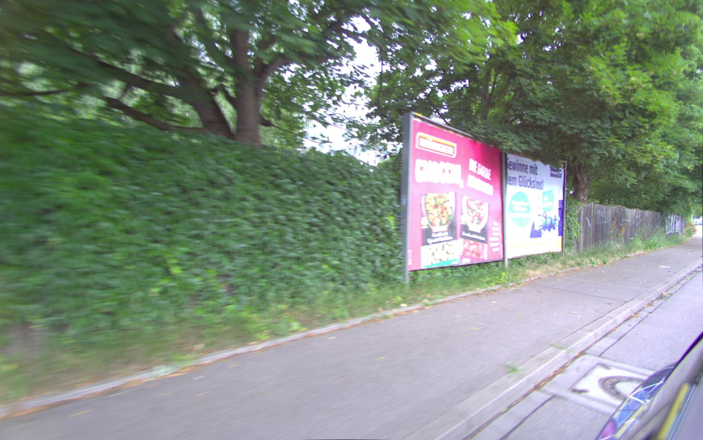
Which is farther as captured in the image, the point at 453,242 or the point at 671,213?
the point at 671,213

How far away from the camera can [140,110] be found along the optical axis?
5033 mm

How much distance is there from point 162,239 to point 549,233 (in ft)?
33.5

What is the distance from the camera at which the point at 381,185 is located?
6.10 metres

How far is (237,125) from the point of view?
5513mm

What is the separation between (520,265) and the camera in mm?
9056

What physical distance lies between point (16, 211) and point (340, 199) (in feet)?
11.9

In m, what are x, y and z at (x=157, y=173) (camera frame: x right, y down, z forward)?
(-1.97, -0.42, 3.79)

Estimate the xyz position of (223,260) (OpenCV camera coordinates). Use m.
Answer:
(-1.43, 0.50, 4.20)

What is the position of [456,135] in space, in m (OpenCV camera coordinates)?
(2.22, -1.56, 7.33)

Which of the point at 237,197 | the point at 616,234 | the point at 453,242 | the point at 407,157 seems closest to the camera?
the point at 237,197

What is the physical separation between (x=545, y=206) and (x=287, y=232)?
8.47 meters

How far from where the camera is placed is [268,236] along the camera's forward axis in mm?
4547

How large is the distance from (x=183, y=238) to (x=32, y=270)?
4.05 feet

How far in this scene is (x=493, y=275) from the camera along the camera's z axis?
7.65 metres

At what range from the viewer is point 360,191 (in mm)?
5821

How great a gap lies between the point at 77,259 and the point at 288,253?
218 cm

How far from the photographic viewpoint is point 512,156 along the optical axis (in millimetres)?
9152

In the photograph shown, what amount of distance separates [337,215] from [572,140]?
5.58 meters

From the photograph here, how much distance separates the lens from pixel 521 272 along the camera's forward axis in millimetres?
8022

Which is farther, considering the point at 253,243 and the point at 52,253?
the point at 253,243

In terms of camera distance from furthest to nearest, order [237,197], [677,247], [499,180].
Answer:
[677,247], [499,180], [237,197]
